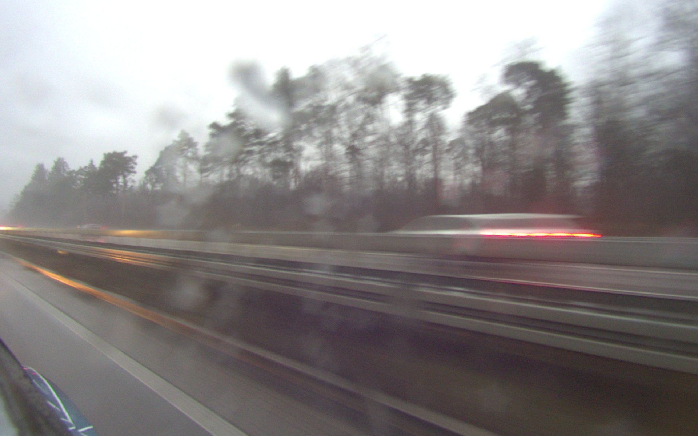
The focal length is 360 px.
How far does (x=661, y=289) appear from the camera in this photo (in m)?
2.83

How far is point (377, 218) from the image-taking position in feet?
119

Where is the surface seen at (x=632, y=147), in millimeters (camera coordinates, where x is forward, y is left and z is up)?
(8084, -6438, 1494)

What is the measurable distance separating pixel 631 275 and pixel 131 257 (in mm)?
9544

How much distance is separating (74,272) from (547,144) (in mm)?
29798

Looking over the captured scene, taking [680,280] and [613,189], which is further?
[613,189]

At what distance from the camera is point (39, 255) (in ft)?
52.6

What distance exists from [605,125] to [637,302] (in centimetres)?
725

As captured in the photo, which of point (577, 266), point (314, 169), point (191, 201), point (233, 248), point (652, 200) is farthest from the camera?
point (191, 201)

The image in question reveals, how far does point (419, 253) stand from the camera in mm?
3817

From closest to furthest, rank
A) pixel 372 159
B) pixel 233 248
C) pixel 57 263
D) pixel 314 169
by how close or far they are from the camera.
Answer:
pixel 233 248 < pixel 57 263 < pixel 372 159 < pixel 314 169

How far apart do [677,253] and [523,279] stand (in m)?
1.26

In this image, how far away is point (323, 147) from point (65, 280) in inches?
1410

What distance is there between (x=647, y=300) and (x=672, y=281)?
0.97ft

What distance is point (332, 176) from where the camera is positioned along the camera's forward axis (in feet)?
168

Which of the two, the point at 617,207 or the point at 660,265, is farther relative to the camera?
the point at 617,207

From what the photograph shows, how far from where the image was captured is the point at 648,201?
7.85 meters

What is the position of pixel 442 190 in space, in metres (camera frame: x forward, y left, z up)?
(34.58, -9.44, 2.41)

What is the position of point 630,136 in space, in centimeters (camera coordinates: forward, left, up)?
(801, -633, 174)

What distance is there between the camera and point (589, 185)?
8.71m

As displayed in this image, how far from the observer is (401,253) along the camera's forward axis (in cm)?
389

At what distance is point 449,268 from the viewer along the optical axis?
12.0ft

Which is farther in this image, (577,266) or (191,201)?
(191,201)
